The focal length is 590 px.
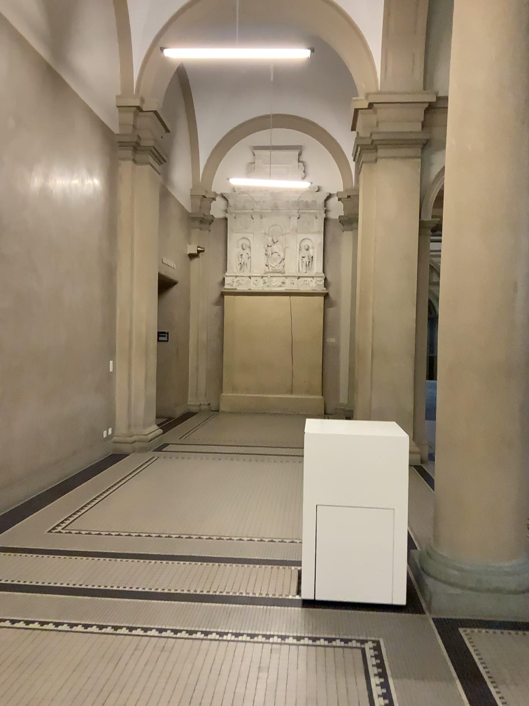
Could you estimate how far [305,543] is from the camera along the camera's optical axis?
134 inches

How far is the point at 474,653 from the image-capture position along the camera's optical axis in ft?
9.41

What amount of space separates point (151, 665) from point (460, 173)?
10.1 ft

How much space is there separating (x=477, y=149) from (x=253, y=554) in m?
3.01

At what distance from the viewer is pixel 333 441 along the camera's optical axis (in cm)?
341

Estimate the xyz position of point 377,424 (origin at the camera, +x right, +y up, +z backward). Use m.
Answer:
(0.68, -0.45, -3.56)

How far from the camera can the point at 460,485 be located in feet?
11.4

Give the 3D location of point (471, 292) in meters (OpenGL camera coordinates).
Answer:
(1.19, 0.34, -3.41)

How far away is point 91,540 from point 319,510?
191 centimetres

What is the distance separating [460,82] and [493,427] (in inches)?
79.9

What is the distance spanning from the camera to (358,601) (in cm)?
337

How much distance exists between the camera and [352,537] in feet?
11.1

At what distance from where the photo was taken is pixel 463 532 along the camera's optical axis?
347 cm

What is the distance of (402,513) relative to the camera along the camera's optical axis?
11.0 ft

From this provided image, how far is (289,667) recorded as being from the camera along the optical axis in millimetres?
2730

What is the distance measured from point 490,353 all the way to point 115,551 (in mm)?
2836

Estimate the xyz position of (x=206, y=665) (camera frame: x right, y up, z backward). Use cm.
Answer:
(-28, -146, -274)
